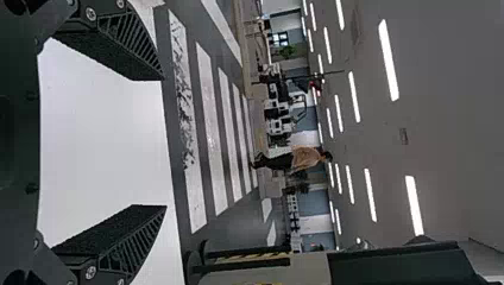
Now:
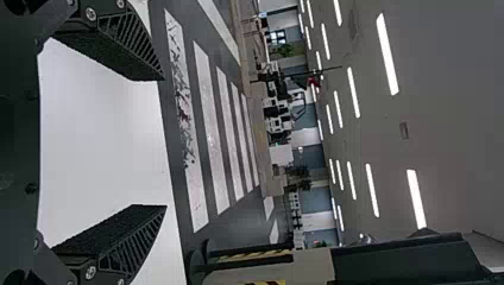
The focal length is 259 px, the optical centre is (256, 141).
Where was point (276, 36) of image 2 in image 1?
[278, 38]
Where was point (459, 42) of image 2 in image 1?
[460, 50]
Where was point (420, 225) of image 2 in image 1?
[417, 231]
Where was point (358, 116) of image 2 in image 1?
[358, 121]
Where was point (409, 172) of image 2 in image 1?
[407, 178]
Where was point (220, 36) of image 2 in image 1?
[223, 37]
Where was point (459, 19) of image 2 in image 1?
[460, 28]
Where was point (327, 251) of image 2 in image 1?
[324, 255]
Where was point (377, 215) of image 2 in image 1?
[374, 220]
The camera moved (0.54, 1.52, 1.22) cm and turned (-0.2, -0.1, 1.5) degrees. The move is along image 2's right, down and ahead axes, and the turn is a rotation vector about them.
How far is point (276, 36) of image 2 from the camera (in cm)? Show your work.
In image 1: (278, 38)
Lens distortion: small
With the camera's turn undone = (278, 38) rotated by (0.2, 0.1, -1.5) degrees = (276, 36)
Parallax in x = 276 - 276 = 0 px, too small to triangulate
Depth ≈ 1437.3 cm
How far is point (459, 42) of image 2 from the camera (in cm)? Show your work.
In image 1: (460, 50)
Lens distortion: small
With the camera's turn undone = (460, 50) rotated by (0.2, 0.1, -1.5) degrees = (459, 44)
Parallax in y = 44 - 42 = 2 px, too small to triangulate
Depth ≈ 237.5 cm
